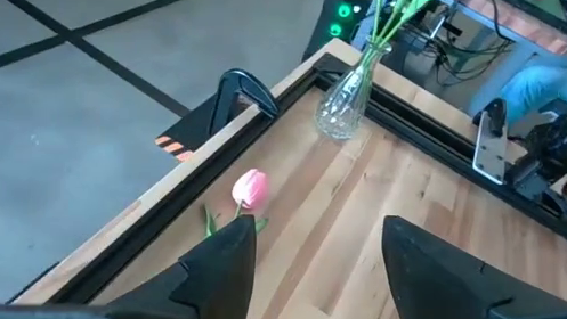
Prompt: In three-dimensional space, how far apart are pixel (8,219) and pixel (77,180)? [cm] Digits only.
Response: 23.7

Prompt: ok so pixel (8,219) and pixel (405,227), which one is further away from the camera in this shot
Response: pixel (8,219)

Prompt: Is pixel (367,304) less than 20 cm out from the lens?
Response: nope

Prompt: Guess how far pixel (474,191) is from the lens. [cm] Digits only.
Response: 55.6

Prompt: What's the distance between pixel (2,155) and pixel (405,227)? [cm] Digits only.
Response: 159.9

